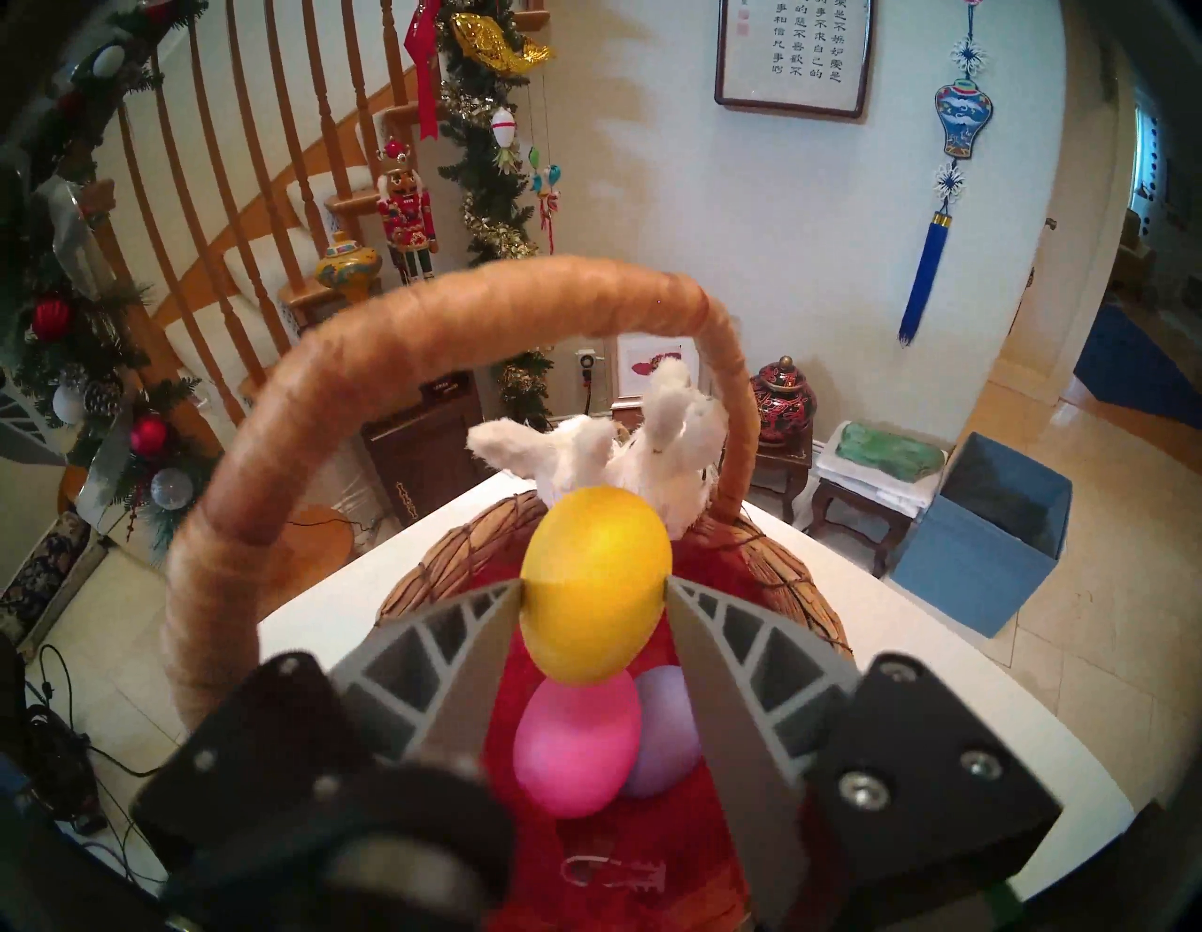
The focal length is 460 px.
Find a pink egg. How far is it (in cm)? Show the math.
Position in the image: (575, 741)
Endpoints: (512, 752), (640, 739)
Size in pixels = √((640 - 512)² + (752 - 739)²) = 129 px
Physical size ≈ 4.1 cm
Depth = focal length × physical size / size in pixels = 460 × 4.1 / 129 = 14.6 cm
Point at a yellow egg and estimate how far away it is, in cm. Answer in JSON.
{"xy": [595, 583], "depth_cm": 11.7}
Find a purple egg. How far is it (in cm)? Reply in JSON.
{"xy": [664, 729], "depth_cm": 15.5}
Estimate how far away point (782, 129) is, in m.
1.02
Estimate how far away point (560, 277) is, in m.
0.08
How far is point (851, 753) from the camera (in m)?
0.06
